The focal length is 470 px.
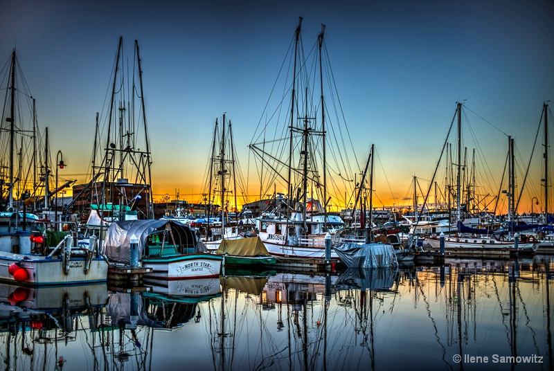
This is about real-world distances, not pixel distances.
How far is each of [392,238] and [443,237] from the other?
236 inches

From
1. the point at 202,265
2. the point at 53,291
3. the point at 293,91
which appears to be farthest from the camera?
the point at 293,91

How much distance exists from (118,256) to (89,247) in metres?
4.20

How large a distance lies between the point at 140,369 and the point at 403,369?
239 inches

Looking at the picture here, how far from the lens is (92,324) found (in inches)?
595

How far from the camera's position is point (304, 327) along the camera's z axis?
15141mm

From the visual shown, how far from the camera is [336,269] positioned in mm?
35188

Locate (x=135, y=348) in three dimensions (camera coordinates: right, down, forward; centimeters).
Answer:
(-377, 434, 1252)

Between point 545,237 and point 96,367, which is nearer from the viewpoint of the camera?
point 96,367

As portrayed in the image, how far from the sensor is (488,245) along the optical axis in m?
50.6

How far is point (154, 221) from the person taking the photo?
93.9 ft

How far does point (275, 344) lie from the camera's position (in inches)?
520

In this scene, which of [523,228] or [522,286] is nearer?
[522,286]

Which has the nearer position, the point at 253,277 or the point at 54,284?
the point at 54,284

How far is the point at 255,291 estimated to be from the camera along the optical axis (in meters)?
23.6

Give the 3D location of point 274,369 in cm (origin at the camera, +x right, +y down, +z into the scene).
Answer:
(-6, 428, 1091)

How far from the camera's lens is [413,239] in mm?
47000

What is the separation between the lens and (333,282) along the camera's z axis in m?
27.5

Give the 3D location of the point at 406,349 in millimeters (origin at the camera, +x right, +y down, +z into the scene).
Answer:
(3451, 4377, 12578)

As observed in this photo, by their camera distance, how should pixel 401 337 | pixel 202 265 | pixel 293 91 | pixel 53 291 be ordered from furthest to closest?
pixel 293 91 → pixel 202 265 → pixel 53 291 → pixel 401 337

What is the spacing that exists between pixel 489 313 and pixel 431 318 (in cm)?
230

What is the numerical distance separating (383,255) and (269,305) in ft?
52.8

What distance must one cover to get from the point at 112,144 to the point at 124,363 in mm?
26703
